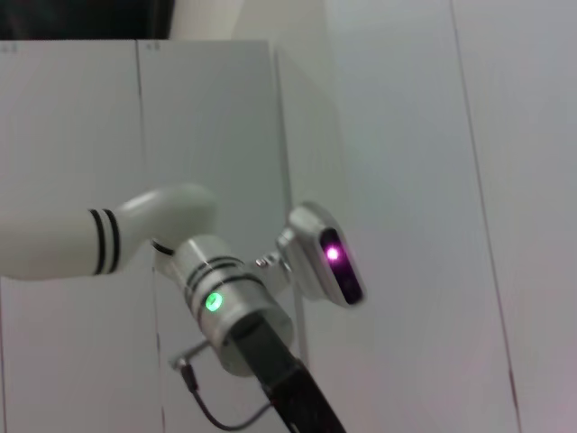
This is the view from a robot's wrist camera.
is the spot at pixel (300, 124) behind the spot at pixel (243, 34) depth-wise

No.

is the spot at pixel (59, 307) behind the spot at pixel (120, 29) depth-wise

No.

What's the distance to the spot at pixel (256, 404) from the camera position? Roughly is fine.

146 cm from the camera.

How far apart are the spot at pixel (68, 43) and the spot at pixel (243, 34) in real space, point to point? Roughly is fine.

~62 cm

